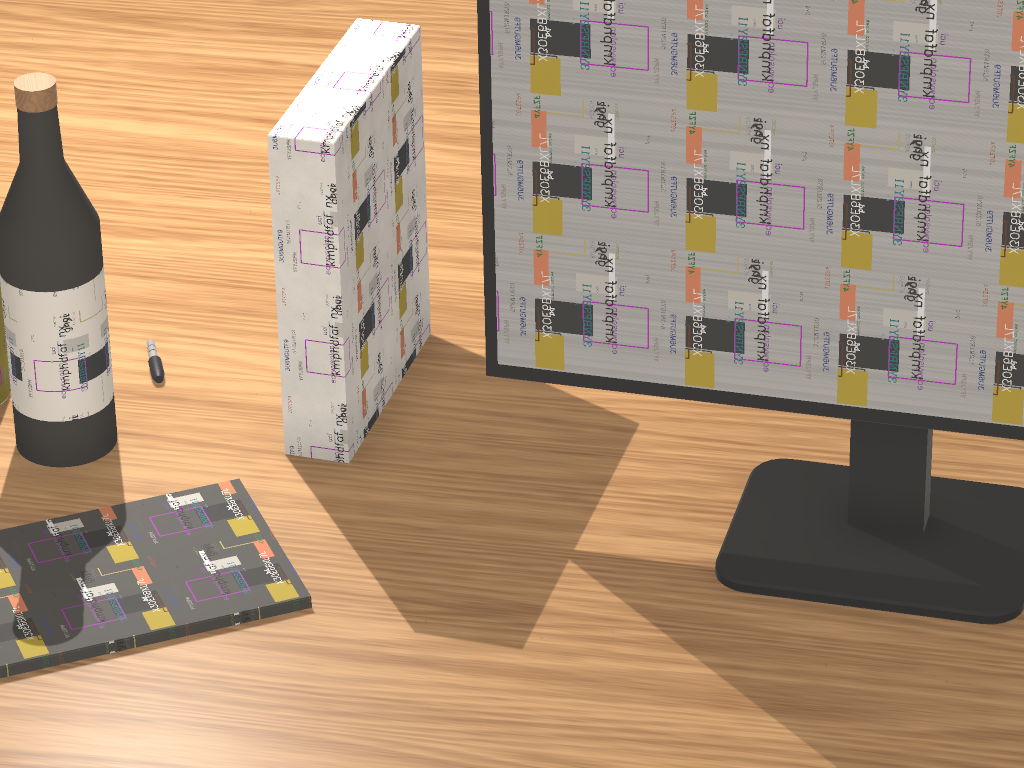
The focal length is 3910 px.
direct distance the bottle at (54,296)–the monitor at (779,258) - 53 cm
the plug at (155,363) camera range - 302 cm
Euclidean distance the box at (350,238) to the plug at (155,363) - 26 cm
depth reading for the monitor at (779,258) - 270 cm
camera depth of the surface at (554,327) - 278 cm
